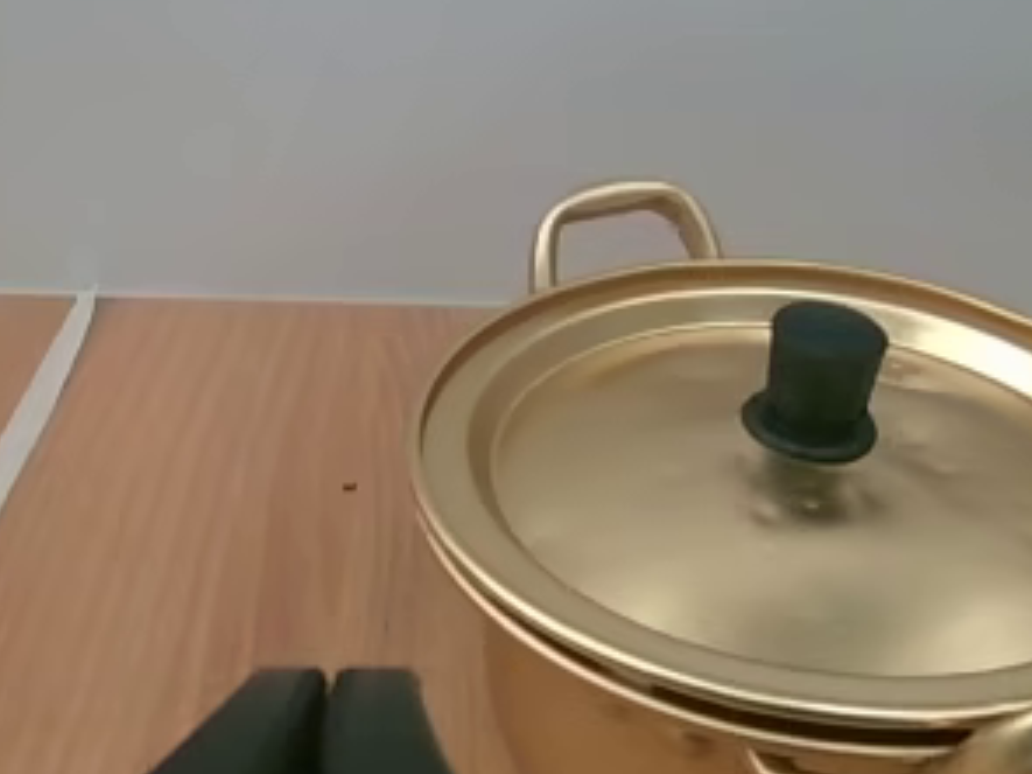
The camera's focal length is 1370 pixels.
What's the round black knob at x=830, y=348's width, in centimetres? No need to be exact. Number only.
2
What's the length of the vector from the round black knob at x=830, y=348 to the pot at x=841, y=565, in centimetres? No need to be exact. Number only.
4
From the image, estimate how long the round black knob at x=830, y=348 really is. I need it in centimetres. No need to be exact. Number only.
3
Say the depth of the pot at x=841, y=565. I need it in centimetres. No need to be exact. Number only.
25
